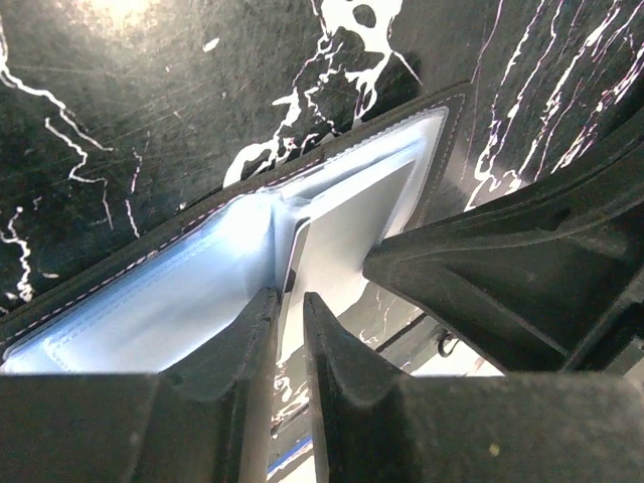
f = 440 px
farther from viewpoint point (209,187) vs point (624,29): point (624,29)
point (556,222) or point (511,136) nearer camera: point (556,222)
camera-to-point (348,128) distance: 13.2 cm
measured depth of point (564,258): 13.5 cm
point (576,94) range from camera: 25.2 cm
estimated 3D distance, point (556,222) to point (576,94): 16.7 cm
